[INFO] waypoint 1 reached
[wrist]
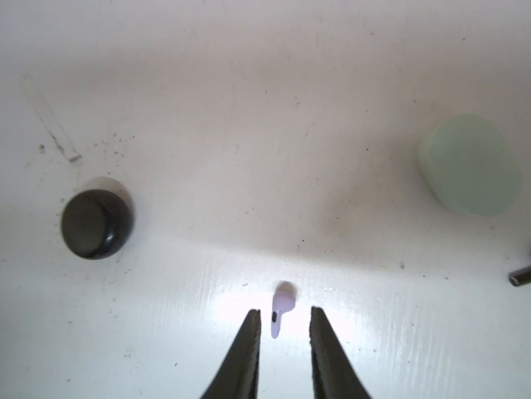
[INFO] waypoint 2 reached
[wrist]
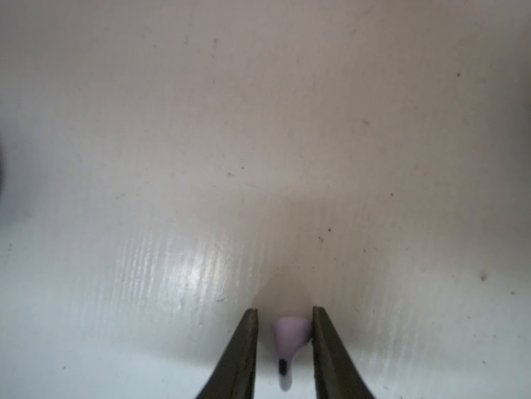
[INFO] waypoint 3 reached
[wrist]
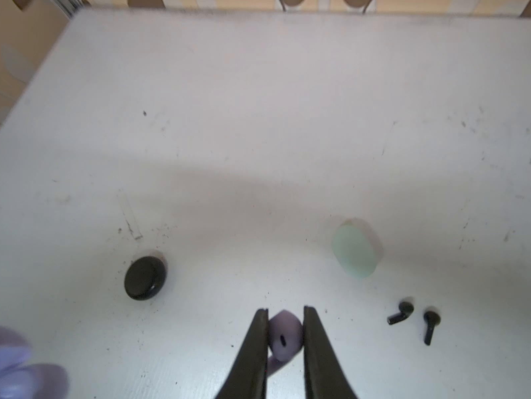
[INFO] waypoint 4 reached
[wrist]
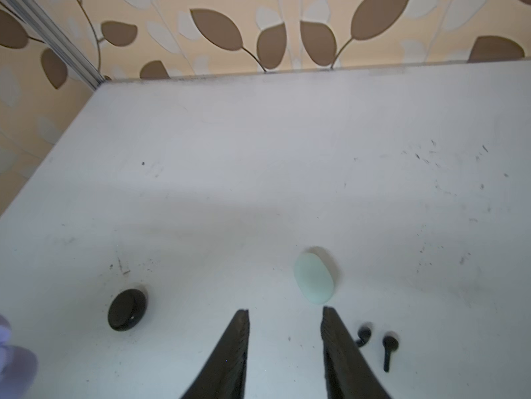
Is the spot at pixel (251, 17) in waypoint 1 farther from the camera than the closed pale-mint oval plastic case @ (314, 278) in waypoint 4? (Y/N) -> N.
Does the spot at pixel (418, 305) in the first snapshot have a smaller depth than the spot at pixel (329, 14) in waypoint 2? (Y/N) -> N.
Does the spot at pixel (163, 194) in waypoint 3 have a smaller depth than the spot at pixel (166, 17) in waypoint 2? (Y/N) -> N.
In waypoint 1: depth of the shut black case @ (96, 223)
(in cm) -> ~17.3 cm.
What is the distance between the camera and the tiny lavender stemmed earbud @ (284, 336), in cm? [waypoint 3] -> ~7.7 cm.
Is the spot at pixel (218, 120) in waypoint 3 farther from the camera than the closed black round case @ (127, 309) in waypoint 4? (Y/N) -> Y.
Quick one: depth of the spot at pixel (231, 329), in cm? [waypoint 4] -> ~8.1 cm.
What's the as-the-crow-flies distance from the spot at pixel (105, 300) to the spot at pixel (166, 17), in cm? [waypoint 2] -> ~10.7 cm.
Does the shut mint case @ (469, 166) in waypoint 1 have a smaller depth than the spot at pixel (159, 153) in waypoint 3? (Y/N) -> Y.
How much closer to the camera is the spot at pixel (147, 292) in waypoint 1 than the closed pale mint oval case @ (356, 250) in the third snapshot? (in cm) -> 6.6 cm.
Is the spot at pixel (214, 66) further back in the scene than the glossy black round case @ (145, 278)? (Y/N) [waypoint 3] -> Y.
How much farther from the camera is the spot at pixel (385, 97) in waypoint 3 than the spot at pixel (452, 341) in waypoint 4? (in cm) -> 10.4 cm.
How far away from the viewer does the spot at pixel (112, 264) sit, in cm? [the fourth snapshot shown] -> ~38.6 cm.
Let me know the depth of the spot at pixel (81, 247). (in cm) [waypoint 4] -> ~41.7 cm.
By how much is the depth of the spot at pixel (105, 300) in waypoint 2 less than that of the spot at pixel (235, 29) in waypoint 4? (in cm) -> 38.2 cm.
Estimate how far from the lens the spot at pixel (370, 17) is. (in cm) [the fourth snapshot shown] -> ~40.3 cm.
